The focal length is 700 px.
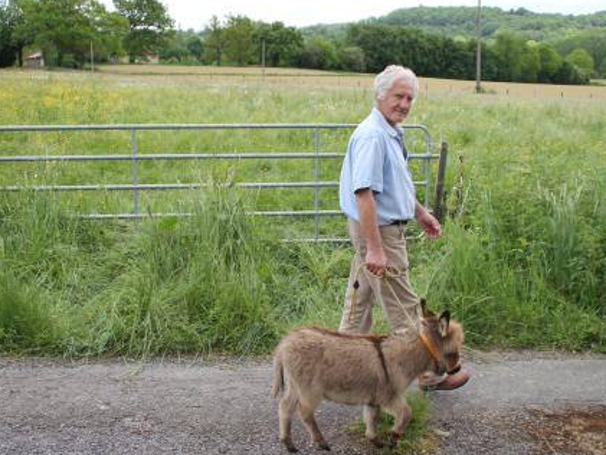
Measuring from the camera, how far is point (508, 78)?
219ft

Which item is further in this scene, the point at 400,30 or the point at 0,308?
the point at 400,30

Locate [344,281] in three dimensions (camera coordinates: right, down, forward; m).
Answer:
(0.40, 0.52, 6.73)

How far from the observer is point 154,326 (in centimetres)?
578

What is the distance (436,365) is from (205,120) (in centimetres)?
1312

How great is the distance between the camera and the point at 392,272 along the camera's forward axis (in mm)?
4531

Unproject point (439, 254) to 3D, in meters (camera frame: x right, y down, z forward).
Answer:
(1.35, 0.26, 6.84)

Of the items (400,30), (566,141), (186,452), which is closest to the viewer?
(186,452)

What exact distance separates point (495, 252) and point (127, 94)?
18597 mm

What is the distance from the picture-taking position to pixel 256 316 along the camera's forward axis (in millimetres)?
5833

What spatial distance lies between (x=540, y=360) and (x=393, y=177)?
2229mm

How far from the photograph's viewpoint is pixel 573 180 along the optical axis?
7.22 m

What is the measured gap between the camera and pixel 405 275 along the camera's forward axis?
4626 millimetres

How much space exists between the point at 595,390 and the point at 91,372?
12.0ft

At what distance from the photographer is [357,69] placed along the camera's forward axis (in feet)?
208

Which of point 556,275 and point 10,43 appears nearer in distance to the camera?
point 556,275

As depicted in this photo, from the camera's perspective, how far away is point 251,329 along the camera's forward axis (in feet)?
18.9

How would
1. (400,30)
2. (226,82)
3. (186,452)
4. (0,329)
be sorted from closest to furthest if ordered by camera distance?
(186,452)
(0,329)
(226,82)
(400,30)

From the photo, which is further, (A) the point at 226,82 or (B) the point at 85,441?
(A) the point at 226,82

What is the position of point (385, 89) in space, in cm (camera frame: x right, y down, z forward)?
(49, -81, 414)

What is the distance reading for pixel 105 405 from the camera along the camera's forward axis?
4685 mm

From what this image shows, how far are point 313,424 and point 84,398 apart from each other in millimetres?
1716

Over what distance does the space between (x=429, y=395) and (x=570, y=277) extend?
216 centimetres
